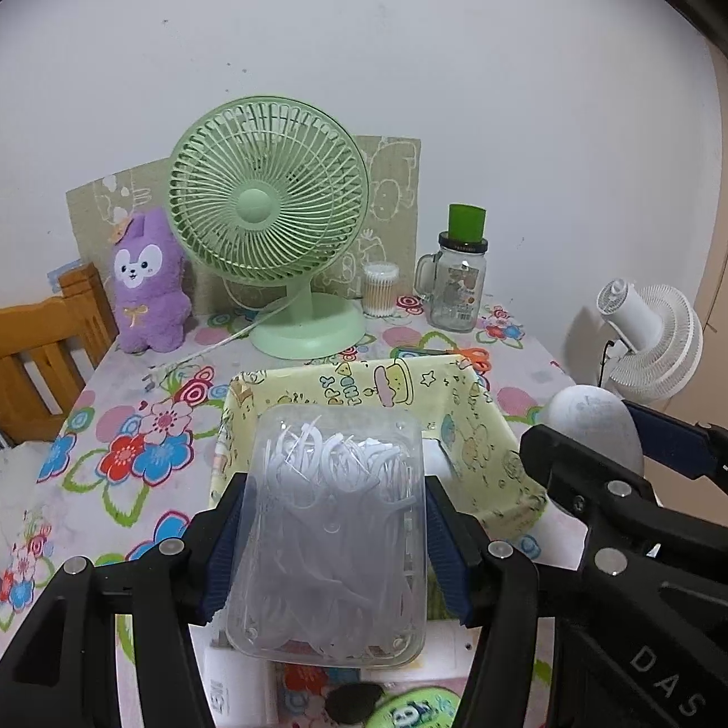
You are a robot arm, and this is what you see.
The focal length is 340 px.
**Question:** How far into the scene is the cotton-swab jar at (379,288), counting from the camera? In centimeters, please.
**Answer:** Roughly 50.7 cm

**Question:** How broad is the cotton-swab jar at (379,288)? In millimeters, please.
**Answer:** Roughly 54 mm

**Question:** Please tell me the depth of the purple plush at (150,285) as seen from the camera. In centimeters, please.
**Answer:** Roughly 43.3 cm

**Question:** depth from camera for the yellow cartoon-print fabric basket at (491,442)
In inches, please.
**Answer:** Roughly 8.9 in

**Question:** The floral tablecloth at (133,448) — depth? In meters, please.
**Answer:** Roughly 0.338 m

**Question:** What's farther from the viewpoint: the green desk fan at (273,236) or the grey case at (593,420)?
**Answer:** The green desk fan

